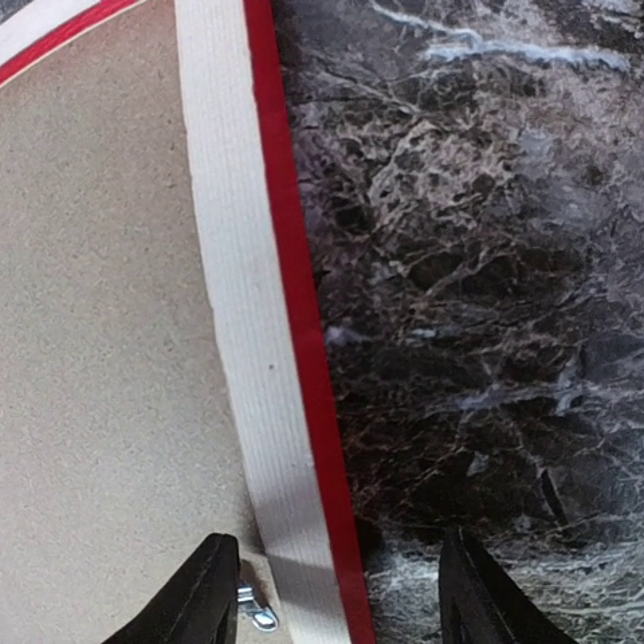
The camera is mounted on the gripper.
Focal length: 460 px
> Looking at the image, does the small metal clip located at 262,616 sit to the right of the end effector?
no
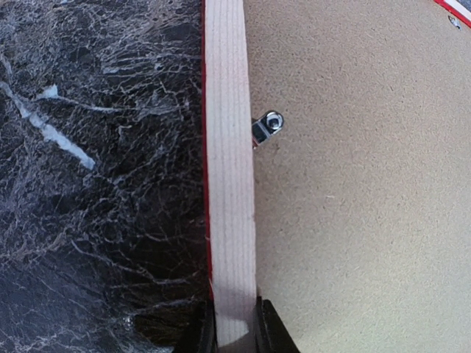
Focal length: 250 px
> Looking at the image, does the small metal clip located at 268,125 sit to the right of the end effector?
yes
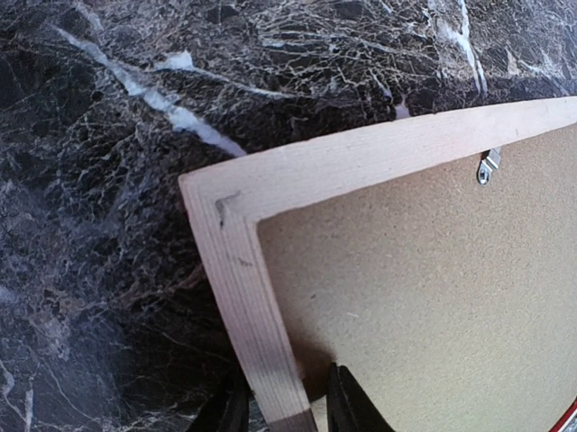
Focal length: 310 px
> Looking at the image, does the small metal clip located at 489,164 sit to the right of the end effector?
yes
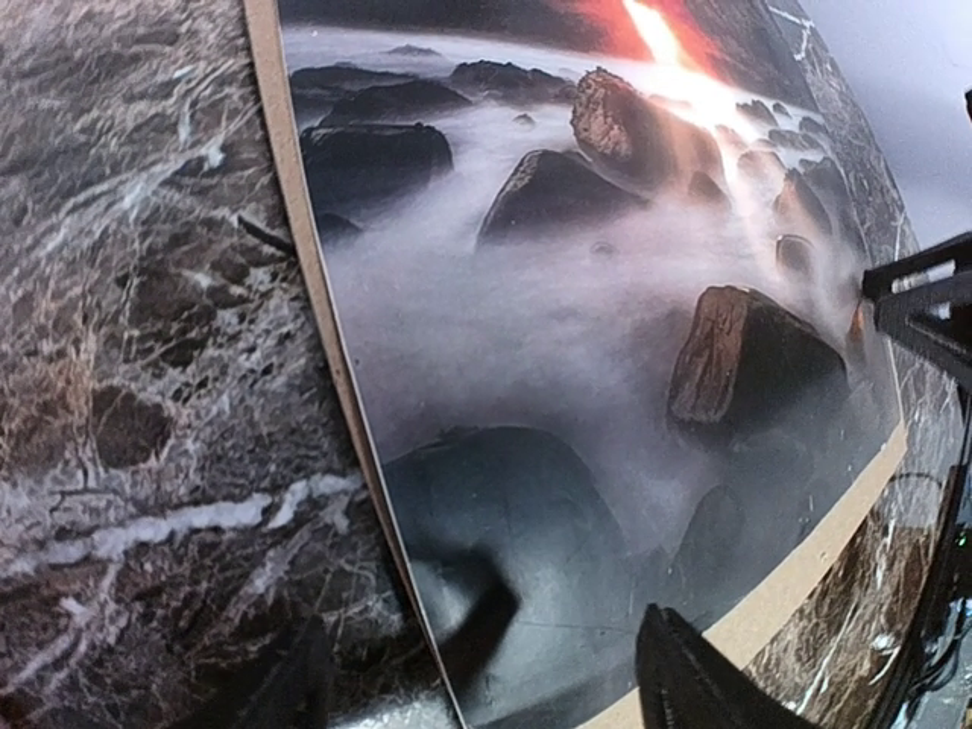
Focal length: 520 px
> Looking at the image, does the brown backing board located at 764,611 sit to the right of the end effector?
yes
